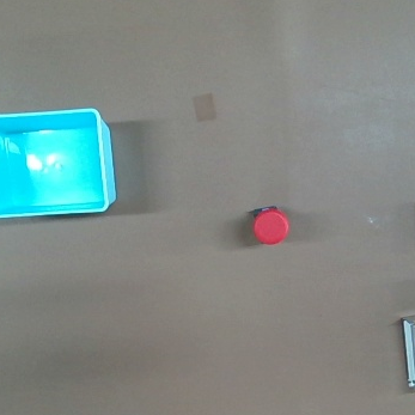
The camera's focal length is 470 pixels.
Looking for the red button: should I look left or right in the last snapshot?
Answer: right
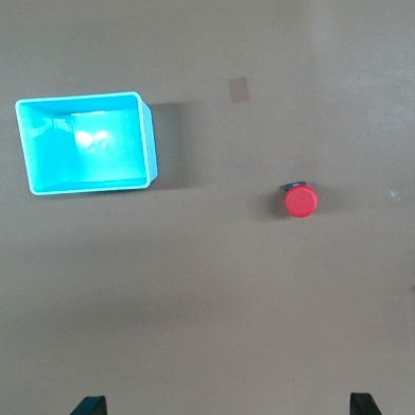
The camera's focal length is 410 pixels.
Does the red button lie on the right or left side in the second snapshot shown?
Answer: right
